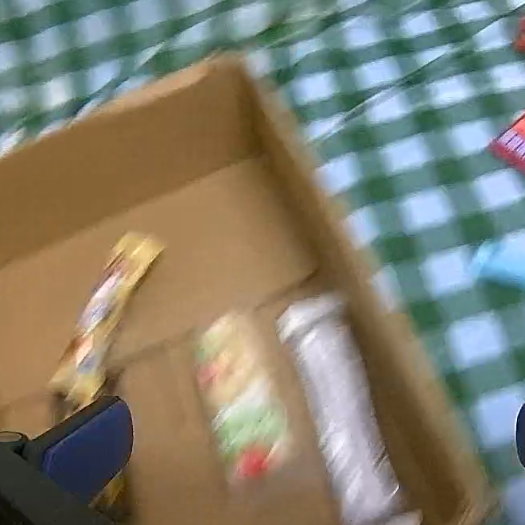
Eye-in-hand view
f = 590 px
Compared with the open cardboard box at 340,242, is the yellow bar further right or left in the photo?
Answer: left
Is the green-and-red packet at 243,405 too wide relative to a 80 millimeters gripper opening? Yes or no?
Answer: no
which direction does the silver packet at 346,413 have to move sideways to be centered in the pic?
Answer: left
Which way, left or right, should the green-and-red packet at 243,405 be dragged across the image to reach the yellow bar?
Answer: left
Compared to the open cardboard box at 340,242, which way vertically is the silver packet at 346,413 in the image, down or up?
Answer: down
